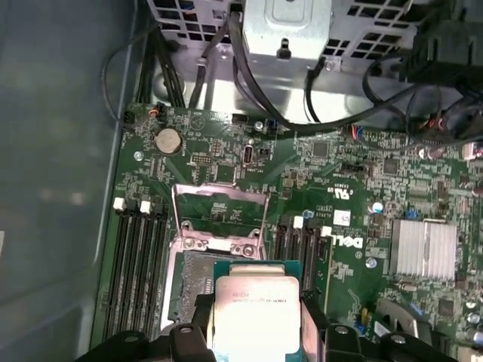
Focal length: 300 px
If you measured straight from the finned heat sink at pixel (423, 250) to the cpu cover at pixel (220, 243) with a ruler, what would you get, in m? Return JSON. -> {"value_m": 0.154}
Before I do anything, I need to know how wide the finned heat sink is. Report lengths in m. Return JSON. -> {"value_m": 0.047}
